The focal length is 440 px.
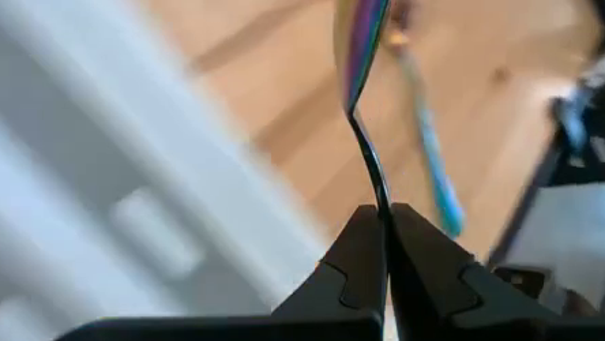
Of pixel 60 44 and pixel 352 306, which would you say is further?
pixel 60 44

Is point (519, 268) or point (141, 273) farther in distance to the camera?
point (519, 268)

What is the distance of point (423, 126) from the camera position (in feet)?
1.01

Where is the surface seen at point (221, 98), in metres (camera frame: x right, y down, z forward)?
(-0.040, -0.036, 0.224)

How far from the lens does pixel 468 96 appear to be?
343 mm

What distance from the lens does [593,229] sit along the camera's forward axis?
2.20m

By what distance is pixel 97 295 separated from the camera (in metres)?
0.18

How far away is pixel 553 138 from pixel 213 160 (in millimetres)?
354

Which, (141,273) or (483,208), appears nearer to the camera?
(141,273)

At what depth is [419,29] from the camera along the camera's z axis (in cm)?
31.7

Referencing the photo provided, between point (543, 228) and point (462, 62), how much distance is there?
1.88 metres

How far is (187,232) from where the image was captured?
0.681 ft

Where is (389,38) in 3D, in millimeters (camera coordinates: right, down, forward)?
(60, -91, 298)

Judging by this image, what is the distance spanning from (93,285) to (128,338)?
0.17 metres

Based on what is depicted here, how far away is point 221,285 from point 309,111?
0.346 ft

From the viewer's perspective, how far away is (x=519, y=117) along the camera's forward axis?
38.4cm

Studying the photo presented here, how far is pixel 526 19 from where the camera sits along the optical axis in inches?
16.25

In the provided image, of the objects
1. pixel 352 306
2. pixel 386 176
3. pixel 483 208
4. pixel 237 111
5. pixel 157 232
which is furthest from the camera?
pixel 483 208

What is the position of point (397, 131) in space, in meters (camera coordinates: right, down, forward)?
(0.064, -0.026, 0.292)

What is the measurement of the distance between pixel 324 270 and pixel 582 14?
0.57 m

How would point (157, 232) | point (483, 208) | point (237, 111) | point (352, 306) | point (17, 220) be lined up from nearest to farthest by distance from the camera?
1. point (352, 306)
2. point (17, 220)
3. point (157, 232)
4. point (237, 111)
5. point (483, 208)

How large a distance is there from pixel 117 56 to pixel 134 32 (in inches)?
0.57

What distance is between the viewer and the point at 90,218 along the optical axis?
0.612ft
